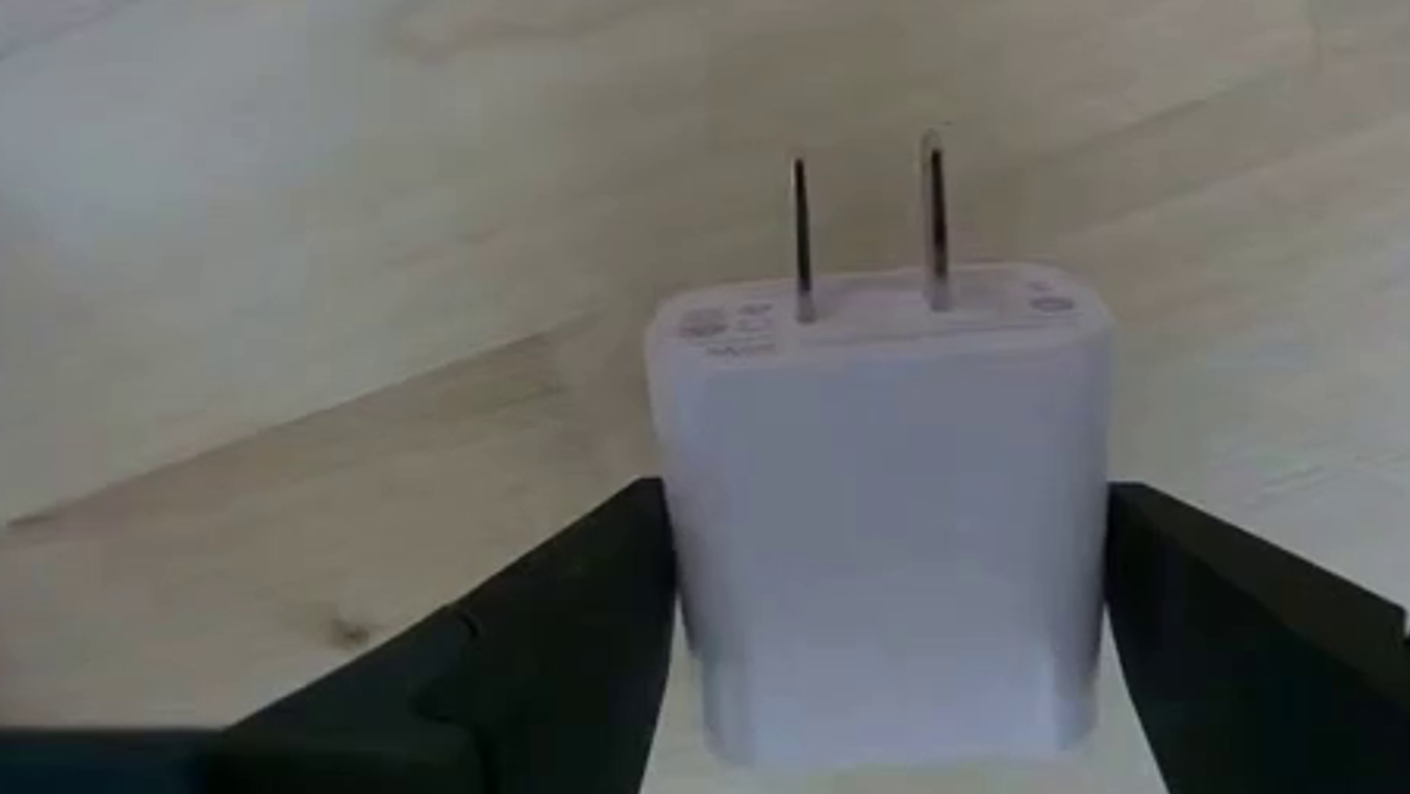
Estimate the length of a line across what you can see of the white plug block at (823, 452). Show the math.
True span ≈ 3.9 cm
Opposite edges: (662, 459), (1105, 440)
Apparent span = sqrt((1105 - 662)^2 + (459 - 440)^2) = 443 px
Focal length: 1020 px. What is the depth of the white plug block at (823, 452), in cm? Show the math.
Distance = focal length * true span / apparent span = 1020 * 3.9 / 443 = 9.0 cm
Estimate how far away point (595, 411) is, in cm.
11.8
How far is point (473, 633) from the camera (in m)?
0.069
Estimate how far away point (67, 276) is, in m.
0.111
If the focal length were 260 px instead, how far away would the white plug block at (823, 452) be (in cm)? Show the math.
Distance = focal length * true span / apparent span = 260 * 3.9 / 443 = 2.3 cm
